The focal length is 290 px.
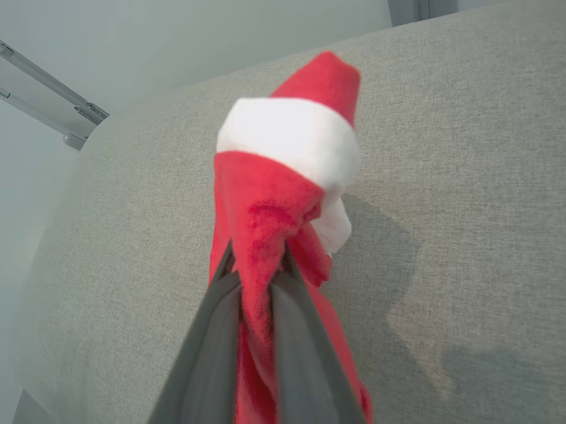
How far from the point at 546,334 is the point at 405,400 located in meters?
0.080

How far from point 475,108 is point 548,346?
15.6 cm

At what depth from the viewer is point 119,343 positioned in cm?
28.7

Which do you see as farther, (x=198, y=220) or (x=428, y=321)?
(x=198, y=220)

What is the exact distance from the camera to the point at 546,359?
0.156 meters

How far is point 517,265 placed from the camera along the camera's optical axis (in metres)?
0.175

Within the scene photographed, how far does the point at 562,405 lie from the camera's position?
5.82 inches

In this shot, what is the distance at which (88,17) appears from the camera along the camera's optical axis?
1.978 ft

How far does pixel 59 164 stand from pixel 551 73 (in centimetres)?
114.2

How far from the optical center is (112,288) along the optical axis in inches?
12.49

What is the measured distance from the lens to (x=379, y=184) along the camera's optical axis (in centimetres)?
22.5

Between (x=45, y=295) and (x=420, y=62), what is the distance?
55.0cm

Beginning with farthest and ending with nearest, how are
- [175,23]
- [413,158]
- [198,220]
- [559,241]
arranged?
[175,23] > [198,220] > [413,158] > [559,241]

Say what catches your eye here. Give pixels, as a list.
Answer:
- white band (293,138)

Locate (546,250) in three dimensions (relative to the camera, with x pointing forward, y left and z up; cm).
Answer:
(17.2, -14.5, -2.1)

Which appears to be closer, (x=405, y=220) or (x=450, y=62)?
(x=405, y=220)

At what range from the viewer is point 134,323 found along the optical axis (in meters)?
0.285

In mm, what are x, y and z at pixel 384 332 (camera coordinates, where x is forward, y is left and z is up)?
(188, -63, -75)
